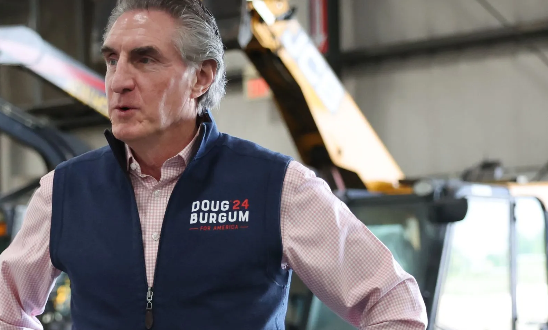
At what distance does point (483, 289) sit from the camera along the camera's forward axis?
4.41 meters

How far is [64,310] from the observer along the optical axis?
6654 millimetres

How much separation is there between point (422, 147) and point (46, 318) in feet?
15.8

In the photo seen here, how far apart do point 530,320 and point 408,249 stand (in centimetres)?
86

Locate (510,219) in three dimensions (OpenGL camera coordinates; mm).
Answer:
(1257, -287, -4692)

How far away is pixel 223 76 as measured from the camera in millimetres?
2024

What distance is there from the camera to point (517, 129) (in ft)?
29.9

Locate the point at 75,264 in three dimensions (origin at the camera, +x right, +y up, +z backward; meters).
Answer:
(-0.40, -0.20, -1.77)

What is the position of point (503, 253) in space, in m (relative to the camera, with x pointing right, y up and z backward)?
(1.19, -0.46, -4.58)

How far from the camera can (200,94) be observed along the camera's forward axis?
1894 mm

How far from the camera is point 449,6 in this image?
9620 millimetres

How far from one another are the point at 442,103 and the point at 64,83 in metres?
4.80

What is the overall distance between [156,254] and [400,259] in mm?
2766

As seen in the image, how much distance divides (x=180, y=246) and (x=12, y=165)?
39.4ft

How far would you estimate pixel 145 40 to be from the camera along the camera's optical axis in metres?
1.75

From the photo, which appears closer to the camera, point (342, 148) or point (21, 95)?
point (342, 148)

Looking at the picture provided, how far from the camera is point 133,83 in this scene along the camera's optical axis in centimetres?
175

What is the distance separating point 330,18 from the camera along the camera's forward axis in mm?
10217

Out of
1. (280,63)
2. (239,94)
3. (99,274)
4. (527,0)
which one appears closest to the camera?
(99,274)

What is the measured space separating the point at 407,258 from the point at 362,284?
265 centimetres

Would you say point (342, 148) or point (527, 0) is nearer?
point (342, 148)

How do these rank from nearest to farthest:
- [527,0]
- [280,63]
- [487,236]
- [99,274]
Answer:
1. [99,274]
2. [487,236]
3. [280,63]
4. [527,0]

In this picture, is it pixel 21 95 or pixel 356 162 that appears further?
pixel 21 95
